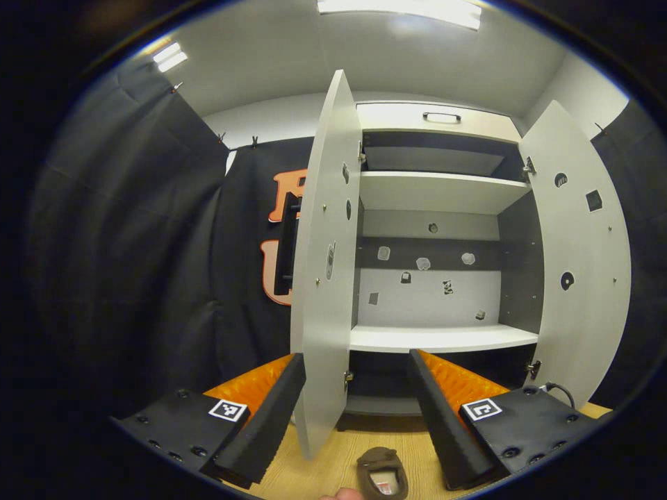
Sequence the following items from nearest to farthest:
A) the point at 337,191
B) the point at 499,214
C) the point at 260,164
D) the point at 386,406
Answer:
the point at 337,191, the point at 386,406, the point at 499,214, the point at 260,164

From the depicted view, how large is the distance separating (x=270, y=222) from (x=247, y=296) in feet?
1.363

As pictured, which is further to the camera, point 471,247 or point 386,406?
point 471,247

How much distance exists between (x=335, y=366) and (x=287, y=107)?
2.162m

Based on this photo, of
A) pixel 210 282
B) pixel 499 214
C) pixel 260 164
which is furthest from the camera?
pixel 260 164

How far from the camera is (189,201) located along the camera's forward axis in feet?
2.653

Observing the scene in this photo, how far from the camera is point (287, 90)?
169.8cm

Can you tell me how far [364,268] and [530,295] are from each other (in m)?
0.567

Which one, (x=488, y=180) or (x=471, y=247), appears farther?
(x=471, y=247)

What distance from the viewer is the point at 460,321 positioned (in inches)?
26.26

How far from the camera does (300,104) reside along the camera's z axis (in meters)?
1.590

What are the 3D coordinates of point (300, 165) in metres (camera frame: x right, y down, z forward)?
(-0.179, -0.494, 1.070)

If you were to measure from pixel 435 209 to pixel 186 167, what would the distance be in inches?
41.84

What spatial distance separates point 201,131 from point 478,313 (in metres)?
1.534

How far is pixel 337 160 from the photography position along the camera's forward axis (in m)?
0.333

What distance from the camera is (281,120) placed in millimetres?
1569

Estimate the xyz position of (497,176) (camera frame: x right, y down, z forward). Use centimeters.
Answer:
(59.2, -31.8, 61.3)

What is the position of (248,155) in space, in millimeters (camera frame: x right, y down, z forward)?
(-521, -638, 1151)

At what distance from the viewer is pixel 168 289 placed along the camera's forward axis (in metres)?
0.693

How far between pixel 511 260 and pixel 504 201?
23.0cm

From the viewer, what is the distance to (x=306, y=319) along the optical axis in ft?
0.752

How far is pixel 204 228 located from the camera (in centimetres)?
90.6
